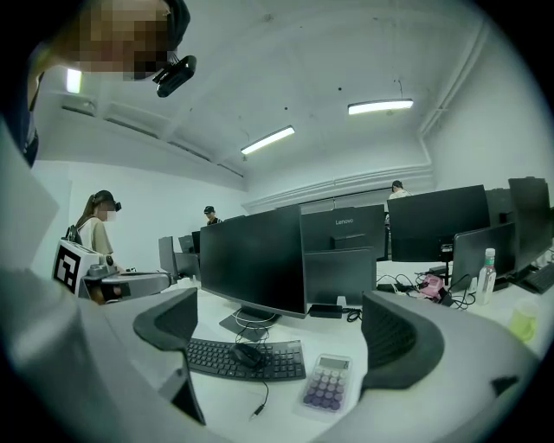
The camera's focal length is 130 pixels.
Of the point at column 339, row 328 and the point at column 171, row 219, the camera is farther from the point at column 171, row 219.
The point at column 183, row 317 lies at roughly 2.2 in from the camera.
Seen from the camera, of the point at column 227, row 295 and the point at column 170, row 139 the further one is the point at column 170, row 139.
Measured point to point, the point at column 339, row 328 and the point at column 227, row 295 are 17.2 in apart.
